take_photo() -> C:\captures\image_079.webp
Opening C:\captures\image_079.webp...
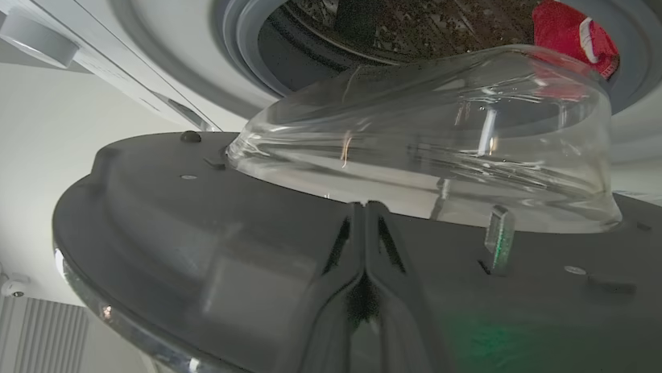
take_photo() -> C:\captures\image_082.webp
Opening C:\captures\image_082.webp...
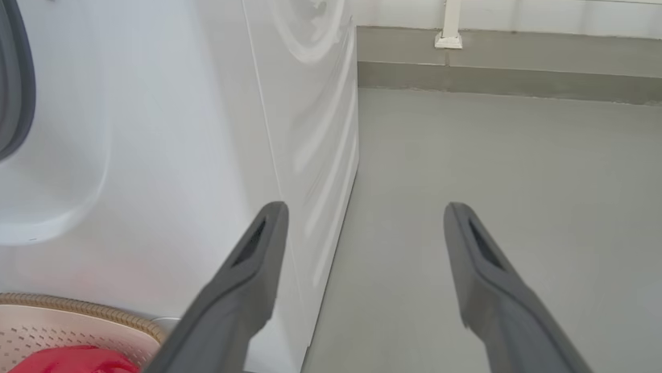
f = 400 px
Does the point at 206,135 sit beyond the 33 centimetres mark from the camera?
nope
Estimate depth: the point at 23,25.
25.2 centimetres
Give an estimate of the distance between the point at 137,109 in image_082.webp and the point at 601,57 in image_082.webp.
118.7 centimetres
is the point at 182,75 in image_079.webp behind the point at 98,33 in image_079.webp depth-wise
yep
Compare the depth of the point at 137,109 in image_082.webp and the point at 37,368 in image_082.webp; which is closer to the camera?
the point at 137,109 in image_082.webp
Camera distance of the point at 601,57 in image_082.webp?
101.5 centimetres
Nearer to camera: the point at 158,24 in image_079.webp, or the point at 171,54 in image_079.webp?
the point at 158,24 in image_079.webp
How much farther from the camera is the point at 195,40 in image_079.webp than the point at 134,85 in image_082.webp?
5.5 centimetres
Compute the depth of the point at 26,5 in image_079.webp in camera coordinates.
26.6 centimetres
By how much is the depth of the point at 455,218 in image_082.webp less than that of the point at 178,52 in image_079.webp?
21.3 centimetres
